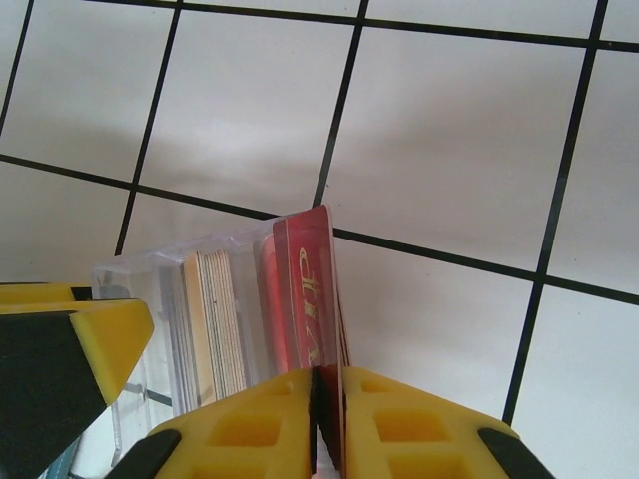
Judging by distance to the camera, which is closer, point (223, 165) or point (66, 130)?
point (223, 165)

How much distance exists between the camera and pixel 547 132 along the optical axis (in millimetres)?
165

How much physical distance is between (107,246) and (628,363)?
0.245 m

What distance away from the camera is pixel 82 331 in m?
0.130

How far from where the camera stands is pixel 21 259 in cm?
22.1

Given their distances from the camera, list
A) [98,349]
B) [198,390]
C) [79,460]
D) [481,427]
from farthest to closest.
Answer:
[79,460] > [198,390] > [98,349] > [481,427]

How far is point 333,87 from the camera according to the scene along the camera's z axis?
18.7 centimetres

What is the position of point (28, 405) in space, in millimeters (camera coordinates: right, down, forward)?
(-88, 49, 118)

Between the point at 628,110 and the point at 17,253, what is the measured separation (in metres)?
0.310

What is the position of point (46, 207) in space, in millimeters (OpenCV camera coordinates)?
(-153, -21, 219)

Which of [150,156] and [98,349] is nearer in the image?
[98,349]

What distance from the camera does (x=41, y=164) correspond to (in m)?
0.222

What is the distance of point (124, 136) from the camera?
211mm

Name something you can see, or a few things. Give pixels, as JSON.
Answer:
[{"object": "upright red credit card", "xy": [312, 290]}]

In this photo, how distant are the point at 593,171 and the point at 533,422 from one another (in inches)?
4.16

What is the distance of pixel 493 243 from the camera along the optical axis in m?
0.167

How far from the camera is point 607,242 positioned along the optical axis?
0.157m

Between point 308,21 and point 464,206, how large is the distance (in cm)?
11.7
